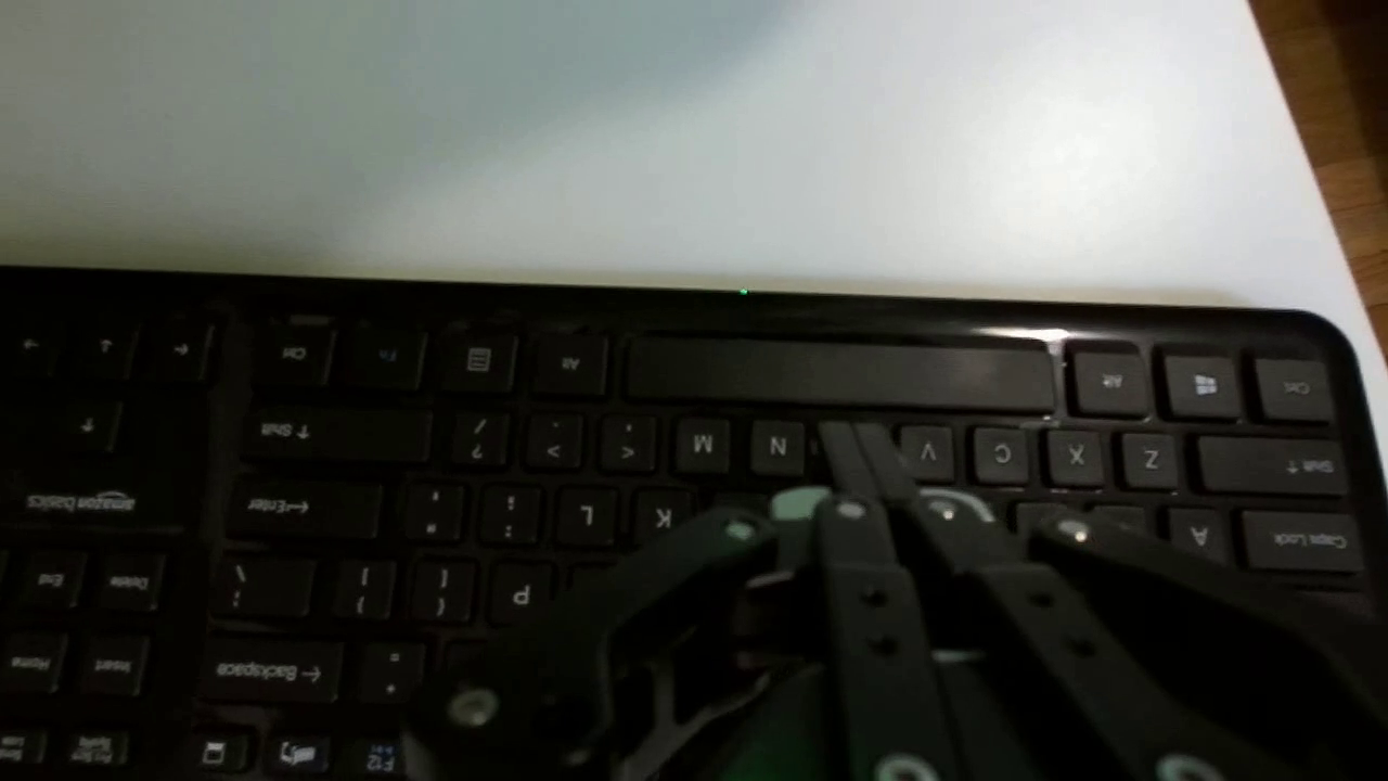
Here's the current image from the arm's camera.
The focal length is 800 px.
Width across the space bar at (842, 372), please. Report lengths in cm.
around 1.7 centimetres

Give the true size of the space bar at (842, 372) along its longest axis. Report lengths in cm.
around 11.0 centimetres

From where this photo was taken, how far away is the space bar at (842, 372) in cm?
around 20.8 centimetres

